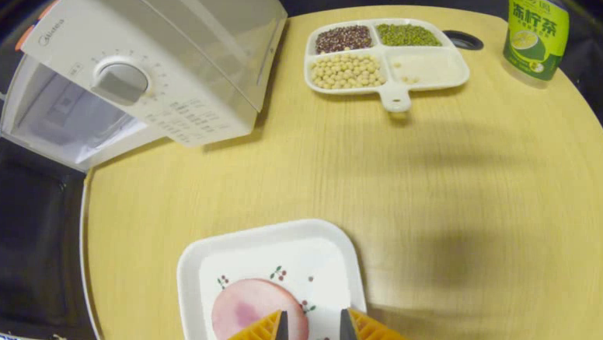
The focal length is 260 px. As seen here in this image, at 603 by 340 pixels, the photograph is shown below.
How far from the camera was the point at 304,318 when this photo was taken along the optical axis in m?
0.138

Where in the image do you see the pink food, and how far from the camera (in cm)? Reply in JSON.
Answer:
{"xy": [246, 309], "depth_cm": 15.1}

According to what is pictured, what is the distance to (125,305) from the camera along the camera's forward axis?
21.2 centimetres

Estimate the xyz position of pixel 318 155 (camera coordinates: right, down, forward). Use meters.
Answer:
(0.014, -0.014, 0.205)

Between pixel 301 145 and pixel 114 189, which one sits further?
pixel 114 189

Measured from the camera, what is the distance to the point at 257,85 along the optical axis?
22.9cm

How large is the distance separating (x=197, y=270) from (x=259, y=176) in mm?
109

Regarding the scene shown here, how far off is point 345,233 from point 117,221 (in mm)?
313

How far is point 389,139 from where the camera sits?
0.191 meters

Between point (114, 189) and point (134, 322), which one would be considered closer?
point (134, 322)

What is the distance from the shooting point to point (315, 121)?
8.76 inches

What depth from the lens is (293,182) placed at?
201mm

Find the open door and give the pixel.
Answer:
(29,242)

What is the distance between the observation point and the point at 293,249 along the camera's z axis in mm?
166

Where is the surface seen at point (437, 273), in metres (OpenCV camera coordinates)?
(0.090, 0.073, 0.132)

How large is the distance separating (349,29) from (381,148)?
0.201 meters

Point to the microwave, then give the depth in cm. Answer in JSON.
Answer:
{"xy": [161, 63], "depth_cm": 12.5}

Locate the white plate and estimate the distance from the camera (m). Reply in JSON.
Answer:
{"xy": [270, 250], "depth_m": 0.172}

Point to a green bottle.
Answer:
(536, 20)

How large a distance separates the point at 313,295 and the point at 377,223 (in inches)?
2.81

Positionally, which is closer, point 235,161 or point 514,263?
point 514,263

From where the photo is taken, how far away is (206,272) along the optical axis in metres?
0.184
